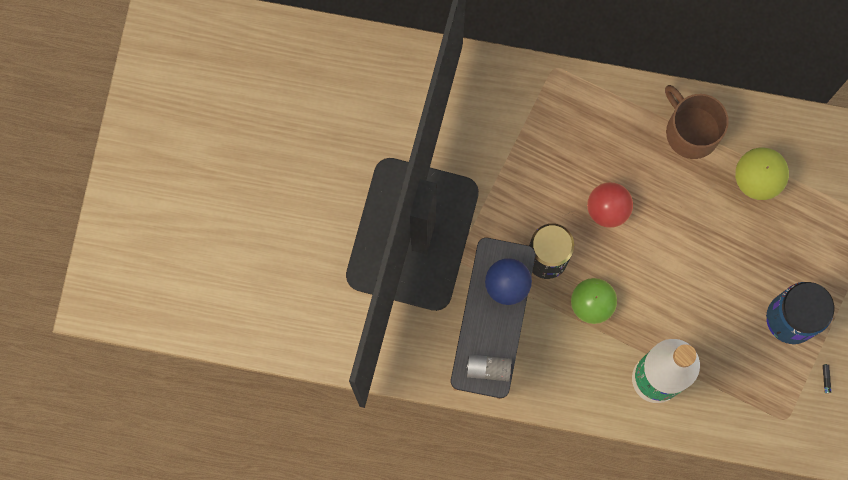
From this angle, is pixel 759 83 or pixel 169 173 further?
pixel 759 83

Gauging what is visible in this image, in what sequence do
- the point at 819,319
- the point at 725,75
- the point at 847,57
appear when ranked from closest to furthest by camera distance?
the point at 819,319 < the point at 847,57 < the point at 725,75

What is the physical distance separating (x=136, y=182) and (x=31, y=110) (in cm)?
92.0

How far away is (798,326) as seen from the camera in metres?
2.512

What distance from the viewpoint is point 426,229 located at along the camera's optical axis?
8.038 ft

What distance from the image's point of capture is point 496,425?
3.384 m

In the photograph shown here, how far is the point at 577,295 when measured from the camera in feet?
8.496

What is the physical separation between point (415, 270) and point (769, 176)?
0.567 metres

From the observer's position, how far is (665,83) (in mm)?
2710

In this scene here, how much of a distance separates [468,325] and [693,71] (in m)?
1.145

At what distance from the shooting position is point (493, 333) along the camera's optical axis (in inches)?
95.76

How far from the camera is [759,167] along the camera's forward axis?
8.549 feet

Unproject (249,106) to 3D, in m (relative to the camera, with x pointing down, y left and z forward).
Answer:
(-0.214, 0.280, 2.703)

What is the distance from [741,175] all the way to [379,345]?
2.067 feet

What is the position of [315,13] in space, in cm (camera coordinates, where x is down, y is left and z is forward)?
(-36.7, 17.6, 273.3)

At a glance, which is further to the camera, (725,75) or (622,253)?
(725,75)

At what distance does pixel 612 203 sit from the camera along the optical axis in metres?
2.600
